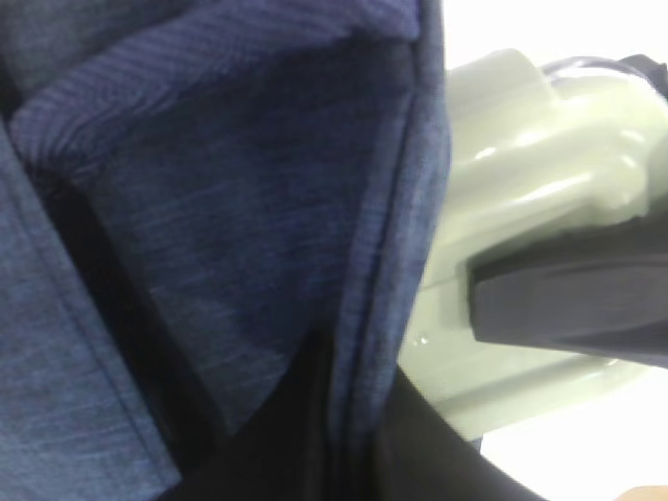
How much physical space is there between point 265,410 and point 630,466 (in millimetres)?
451

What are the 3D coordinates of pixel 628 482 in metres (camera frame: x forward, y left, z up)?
(0.421, -0.240, -0.203)

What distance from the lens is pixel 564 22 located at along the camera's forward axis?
0.399 meters

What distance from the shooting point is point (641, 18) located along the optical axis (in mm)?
424

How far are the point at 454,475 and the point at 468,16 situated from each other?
0.367 metres

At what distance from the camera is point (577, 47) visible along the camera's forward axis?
402 mm

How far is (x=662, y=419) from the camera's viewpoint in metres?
0.431

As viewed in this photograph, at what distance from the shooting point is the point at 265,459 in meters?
0.070

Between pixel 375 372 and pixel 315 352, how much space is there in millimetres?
14

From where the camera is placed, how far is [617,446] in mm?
416

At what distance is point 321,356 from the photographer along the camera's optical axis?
102 millimetres

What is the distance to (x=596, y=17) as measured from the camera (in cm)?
40.9

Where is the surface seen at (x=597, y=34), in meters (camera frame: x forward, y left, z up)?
(0.410, -0.208, 0.157)

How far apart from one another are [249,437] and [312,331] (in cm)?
4.2

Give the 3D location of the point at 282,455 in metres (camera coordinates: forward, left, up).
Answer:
(0.071, 0.007, -0.030)

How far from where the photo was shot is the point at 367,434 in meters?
0.078
